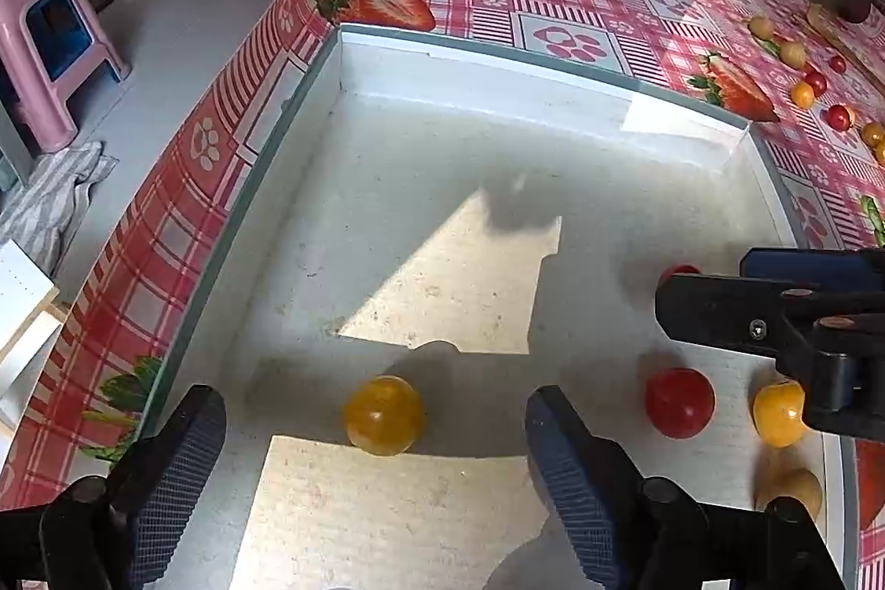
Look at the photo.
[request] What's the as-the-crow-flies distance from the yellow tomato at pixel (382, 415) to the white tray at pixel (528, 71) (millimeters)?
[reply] 161 millimetres.
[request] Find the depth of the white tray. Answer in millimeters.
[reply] 197 millimetres.
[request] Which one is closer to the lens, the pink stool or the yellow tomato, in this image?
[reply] The yellow tomato.
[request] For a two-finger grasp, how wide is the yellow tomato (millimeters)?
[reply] 21 millimetres.
